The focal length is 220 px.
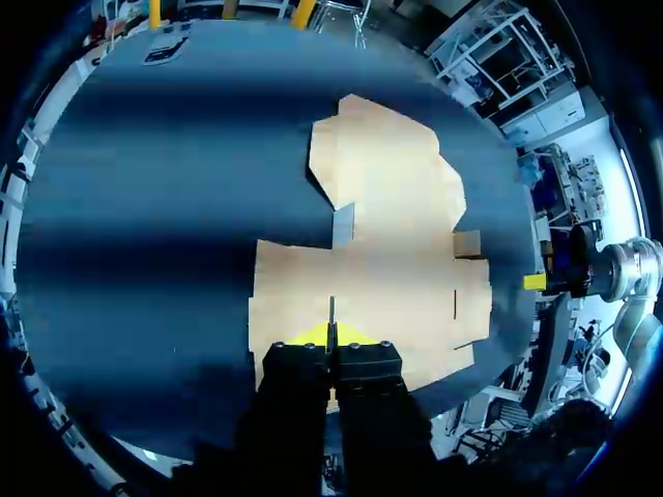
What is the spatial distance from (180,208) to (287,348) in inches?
6.48

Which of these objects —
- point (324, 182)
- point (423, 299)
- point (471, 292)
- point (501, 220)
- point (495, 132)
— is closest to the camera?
point (324, 182)

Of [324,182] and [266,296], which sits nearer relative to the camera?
[266,296]

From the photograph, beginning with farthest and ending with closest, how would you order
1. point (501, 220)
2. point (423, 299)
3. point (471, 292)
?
point (501, 220) → point (471, 292) → point (423, 299)

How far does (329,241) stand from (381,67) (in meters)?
0.371

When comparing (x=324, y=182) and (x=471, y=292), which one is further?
(x=471, y=292)

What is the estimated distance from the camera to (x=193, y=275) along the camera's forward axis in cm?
16.1

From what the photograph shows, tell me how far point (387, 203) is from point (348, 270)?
95mm

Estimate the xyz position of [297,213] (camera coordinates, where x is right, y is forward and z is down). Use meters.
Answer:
(-0.034, 0.208, -0.028)

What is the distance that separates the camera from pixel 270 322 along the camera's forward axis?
0.166m

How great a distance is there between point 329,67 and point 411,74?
22.9cm

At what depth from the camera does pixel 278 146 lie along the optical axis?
0.212m

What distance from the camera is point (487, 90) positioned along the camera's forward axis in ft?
6.190

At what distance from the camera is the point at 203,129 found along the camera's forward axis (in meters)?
0.181

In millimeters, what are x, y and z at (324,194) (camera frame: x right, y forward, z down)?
(-9, 222, -50)

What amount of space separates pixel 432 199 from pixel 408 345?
198 millimetres

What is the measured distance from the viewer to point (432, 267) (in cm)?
26.2

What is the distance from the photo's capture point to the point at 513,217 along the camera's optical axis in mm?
418

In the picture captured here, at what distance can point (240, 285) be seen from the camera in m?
0.177

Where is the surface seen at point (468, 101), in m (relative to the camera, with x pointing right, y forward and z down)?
(1.783, 2.021, -1.858)

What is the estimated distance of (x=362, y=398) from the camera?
60mm

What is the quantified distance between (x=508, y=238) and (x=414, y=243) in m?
0.323

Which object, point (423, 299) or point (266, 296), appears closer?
point (266, 296)
